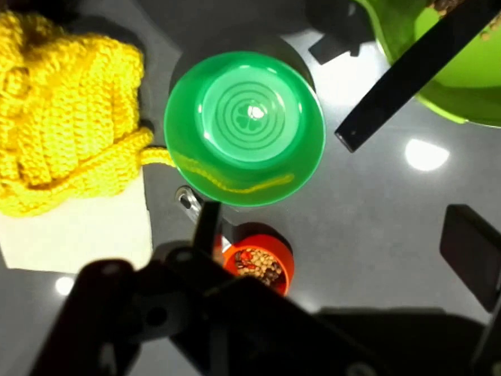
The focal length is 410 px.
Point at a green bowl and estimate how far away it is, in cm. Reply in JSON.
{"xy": [247, 150], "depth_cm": 35.7}
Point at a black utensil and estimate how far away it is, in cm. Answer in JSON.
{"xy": [421, 65], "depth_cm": 22.7}
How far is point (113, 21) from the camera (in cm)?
32.6
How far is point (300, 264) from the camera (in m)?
0.413
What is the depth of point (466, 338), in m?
0.088
